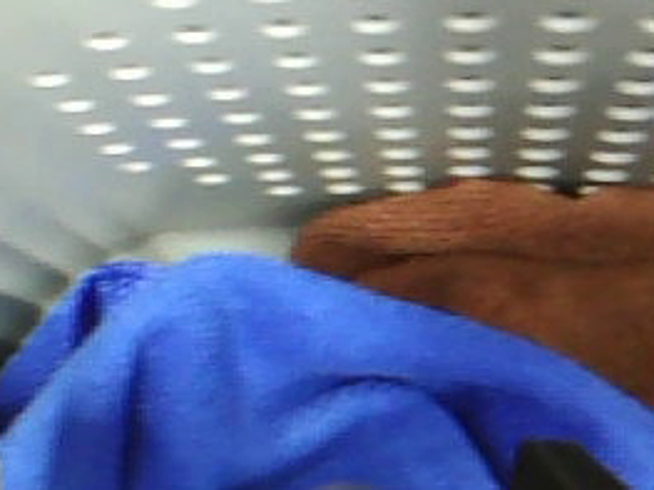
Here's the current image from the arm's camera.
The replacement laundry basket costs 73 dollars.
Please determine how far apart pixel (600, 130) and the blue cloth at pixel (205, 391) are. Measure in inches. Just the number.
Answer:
2.5
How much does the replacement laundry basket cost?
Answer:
73 dollars
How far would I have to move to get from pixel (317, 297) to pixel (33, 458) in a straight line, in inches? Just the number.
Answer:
1.6
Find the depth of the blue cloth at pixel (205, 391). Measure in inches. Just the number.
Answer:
6.2
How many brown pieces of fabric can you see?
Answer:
I can see one brown piece of fabric.
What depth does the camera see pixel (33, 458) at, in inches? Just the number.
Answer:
6.0
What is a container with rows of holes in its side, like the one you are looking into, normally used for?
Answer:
Holding laundry or other items
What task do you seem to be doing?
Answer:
I seem to be handling fabric items in a container with holes in its side.
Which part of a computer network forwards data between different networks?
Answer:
A router
